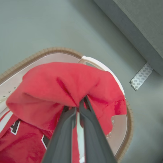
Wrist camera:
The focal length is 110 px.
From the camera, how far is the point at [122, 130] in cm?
The point at [122, 130] sits about 20.4 centimetres away.

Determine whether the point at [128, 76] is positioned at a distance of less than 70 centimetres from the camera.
yes

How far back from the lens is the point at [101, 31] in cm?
Close to 40.3 centimetres.

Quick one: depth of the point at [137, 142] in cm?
The point at [137, 142] sits about 36.3 centimetres away.

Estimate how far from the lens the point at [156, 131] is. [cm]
Depth: 38.7 centimetres.

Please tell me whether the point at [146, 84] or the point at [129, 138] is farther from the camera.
The point at [146, 84], it's more distant.

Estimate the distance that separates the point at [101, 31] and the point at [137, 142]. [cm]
Roughly 39.2 centimetres in a straight line.

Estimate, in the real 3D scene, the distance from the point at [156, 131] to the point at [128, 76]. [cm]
20.6 centimetres or so.

